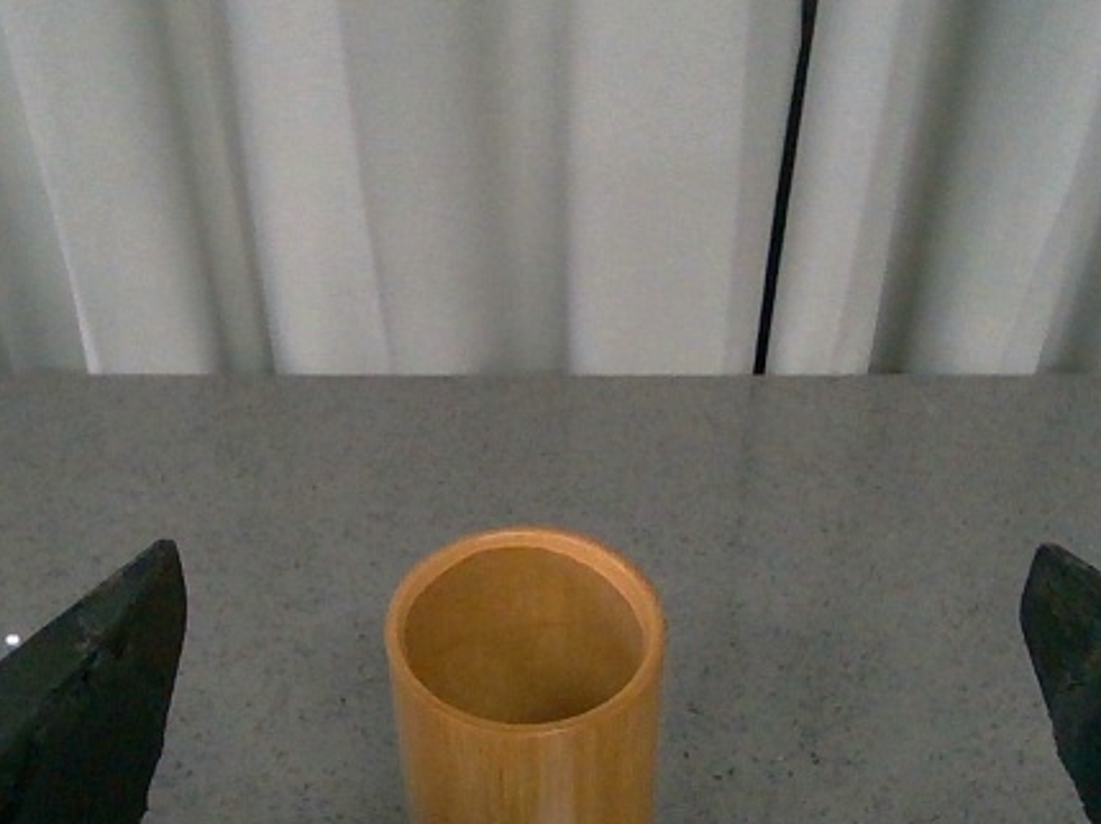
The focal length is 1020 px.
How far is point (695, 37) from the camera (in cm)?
54.6
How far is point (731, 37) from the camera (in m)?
0.54
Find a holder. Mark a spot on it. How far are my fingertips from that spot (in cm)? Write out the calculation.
Where the fingertips would meet: at (580, 572), depth ~ 10.0 cm
Holder: at (526, 738), depth ~ 28.2 cm
Forward = object depth - fingertip depth = 28.2 - 10.0 = 18.2 cm
Right of the fingertips ~ -0.1 cm
Down from the fingertips ~ 8.7 cm
Total distance = sqrt(forward**2 + right**2 + down**2) = sqrt(18.2**2 + (-0.1)**2 + 8.7**2) = 20.2 cm
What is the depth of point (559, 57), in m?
0.58
